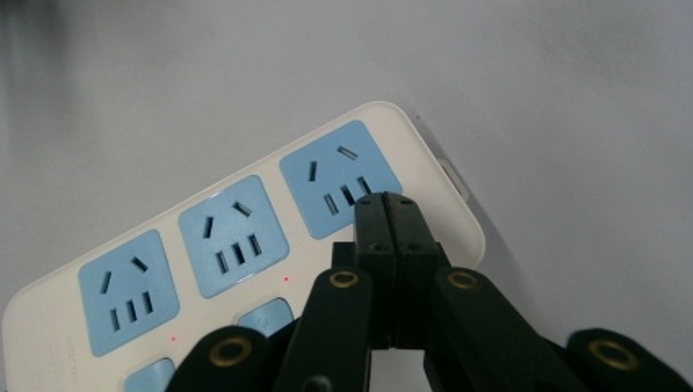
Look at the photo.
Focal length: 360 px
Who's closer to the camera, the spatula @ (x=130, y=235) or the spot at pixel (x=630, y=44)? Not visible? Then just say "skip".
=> skip
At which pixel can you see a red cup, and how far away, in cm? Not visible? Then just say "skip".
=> skip
what is distance of the spot at pixel (x=494, y=236) to the camera
=> 13.5 centimetres or so.
